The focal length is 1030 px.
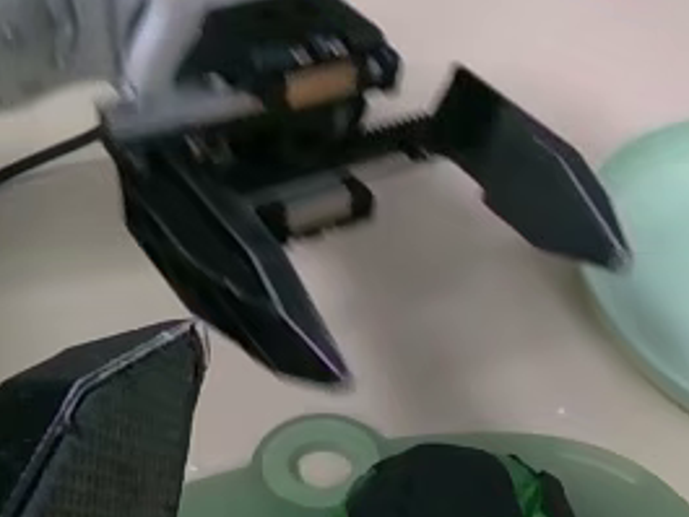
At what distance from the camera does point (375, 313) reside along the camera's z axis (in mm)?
368

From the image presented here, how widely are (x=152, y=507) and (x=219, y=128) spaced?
0.18m

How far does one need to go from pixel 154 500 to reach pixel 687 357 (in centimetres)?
29.4

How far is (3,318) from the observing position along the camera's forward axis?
36.6 centimetres

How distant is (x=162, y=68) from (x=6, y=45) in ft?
0.20

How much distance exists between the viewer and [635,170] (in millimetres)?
424

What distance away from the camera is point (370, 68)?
0.866 ft

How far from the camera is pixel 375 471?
252 millimetres

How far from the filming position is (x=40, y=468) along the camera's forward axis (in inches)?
2.75

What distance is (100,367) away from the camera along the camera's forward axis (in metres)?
0.08

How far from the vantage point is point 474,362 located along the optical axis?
350mm

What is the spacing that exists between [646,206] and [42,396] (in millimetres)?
367

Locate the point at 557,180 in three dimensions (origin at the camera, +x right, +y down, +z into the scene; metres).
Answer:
(0.058, -0.021, 0.274)

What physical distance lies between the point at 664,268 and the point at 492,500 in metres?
0.18

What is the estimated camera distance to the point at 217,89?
9.99 inches

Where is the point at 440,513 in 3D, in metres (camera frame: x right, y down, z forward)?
(0.023, 0.060, 0.239)

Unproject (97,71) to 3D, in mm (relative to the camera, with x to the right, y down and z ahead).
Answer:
(-69, -53, 303)
